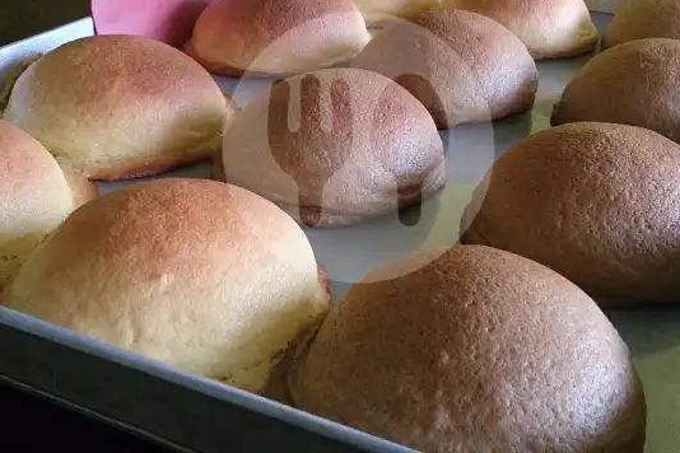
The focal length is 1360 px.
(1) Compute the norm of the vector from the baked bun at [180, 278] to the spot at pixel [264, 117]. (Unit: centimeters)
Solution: 13.7
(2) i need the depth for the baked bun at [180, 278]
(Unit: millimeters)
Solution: 435
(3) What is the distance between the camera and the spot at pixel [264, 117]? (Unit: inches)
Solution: 22.0
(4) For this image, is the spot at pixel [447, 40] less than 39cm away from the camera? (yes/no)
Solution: no
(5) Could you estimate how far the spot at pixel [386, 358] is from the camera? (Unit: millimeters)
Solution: 406
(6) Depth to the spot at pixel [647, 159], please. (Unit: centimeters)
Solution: 50.5
